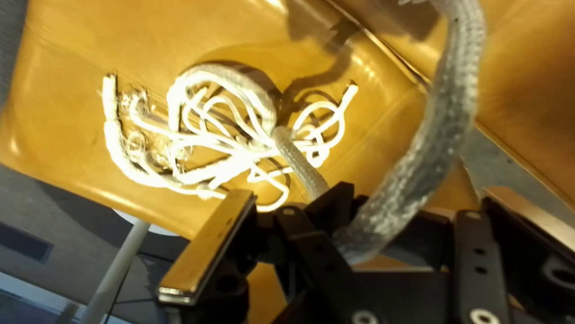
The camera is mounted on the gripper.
What's the straight distance from the spot at pixel (x=556, y=72) over to the spot at pixel (x=31, y=32)? (Unit: mm) approximately 522 millimetres
Please determine how far apart the spot at pixel (x=111, y=189) and the spot at pixel (x=86, y=130) are. (Unit: mm) approximately 98 millimetres
Would you say the spot at pixel (x=393, y=124) sits under 200 millimetres away from the camera? Return a boolean. false
Which of the spot at pixel (x=31, y=32) and the spot at pixel (x=111, y=189) is the camera farther from? the spot at pixel (x=111, y=189)
Please compute the straight-line distance between the spot at pixel (x=115, y=222) and the spot at pixel (x=40, y=107). (Unit: mm) approximately 1417 millimetres
Which one is less deep in the scene, the spot at pixel (x=556, y=72) or the spot at pixel (x=115, y=222)? the spot at pixel (x=556, y=72)
